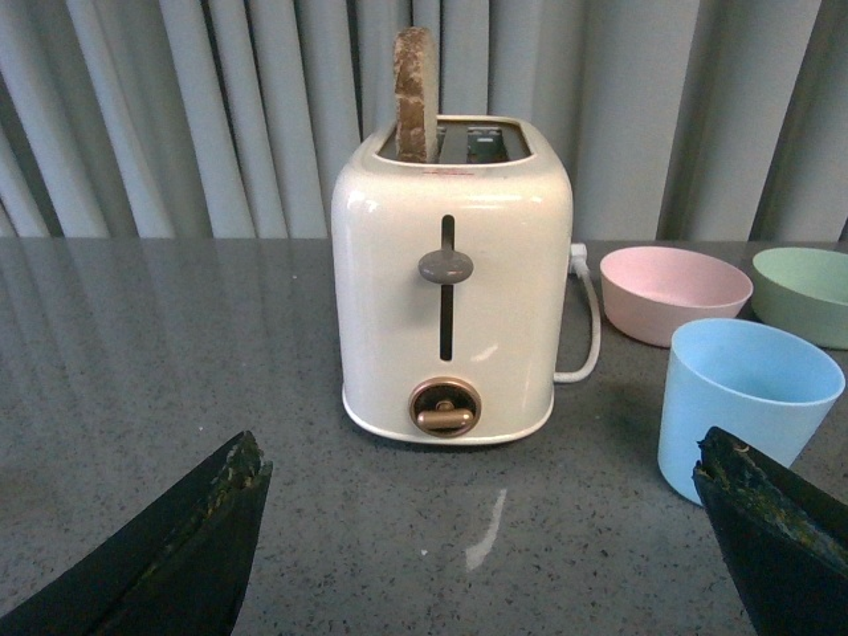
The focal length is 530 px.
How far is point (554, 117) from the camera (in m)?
0.600
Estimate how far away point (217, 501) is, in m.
0.081
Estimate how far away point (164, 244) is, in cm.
62.0
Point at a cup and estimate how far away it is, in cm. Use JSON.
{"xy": [746, 378], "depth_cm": 30.1}
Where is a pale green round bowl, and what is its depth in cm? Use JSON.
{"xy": [799, 297], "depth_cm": 40.6}
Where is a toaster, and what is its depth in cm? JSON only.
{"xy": [452, 245], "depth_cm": 24.6}
